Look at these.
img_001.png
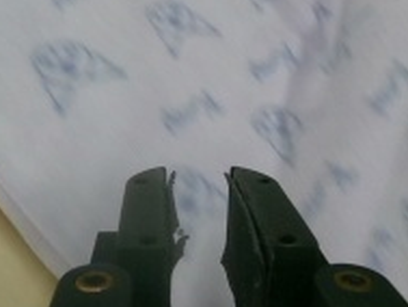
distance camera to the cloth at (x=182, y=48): 7.3 inches
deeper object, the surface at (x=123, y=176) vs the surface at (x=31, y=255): The surface at (x=123, y=176)
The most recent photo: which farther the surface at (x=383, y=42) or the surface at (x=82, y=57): The surface at (x=383, y=42)
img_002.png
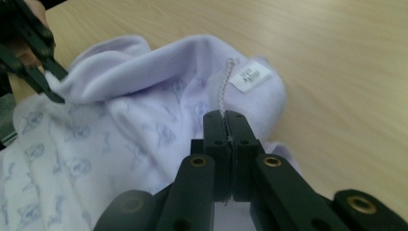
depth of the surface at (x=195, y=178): 2.4 inches
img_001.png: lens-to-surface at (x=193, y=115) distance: 6.8 inches
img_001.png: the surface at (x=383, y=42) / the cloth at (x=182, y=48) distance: 3.7 inches
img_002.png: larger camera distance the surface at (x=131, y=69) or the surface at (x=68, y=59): The surface at (x=68, y=59)
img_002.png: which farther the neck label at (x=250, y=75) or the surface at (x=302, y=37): The surface at (x=302, y=37)
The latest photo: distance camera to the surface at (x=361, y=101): 7.8 inches
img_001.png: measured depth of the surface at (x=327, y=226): 6.4 inches
